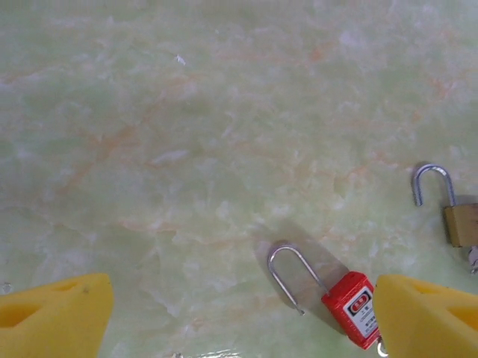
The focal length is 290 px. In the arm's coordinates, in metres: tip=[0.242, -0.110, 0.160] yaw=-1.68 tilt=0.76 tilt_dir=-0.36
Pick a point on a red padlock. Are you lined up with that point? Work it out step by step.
Red padlock: at (347, 300)
Where the gripper would land, going straight down: (201, 254)
Offset right in the image ~ 0.114 m
Offset up in the image ~ -0.035 m
Image right, in the arm's axes = (cos(yaw), sin(yaw)) = (cos(-1.68), sin(-1.68)) = (-0.109, -0.994)
Image up, in the arm's axes = (-sin(yaw), cos(yaw)) = (0.994, -0.109)
Move = offset right * image right + offset up * image up = 0.114 * (-0.109, -0.994) + (-0.035) * (0.994, -0.109) = (-0.047, -0.110) m
Target = tip + move = (0.242, -0.110) + (-0.047, -0.110) = (0.195, -0.220) m
Distance to move = sqrt((-0.047)**2 + (-0.110)**2) = 0.120 m
Lined up (within 0.02 m)? 0.120 >= 0.02, so no
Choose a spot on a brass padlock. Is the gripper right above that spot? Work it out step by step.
Brass padlock: at (460, 216)
Where the gripper would land, going straight down: (201, 254)
Offset right in the image ~ 0.240 m
Offset up in the image ~ 0.035 m
Image right, in the arm's axes = (cos(yaw), sin(yaw)) = (cos(-1.68), sin(-1.68)) = (-0.109, -0.994)
Image up, in the arm's axes = (-sin(yaw), cos(yaw)) = (0.994, -0.109)
Move = offset right * image right + offset up * image up = 0.240 * (-0.109, -0.994) + 0.035 * (0.994, -0.109) = (0.009, -0.242) m
Target = tip + move = (0.242, -0.110) + (0.009, -0.242) = (0.251, -0.352) m
Distance to move = sqrt(0.009**2 + (-0.242)**2) = 0.242 m
Lined up (within 0.02 m)? 0.242 >= 0.02, so no
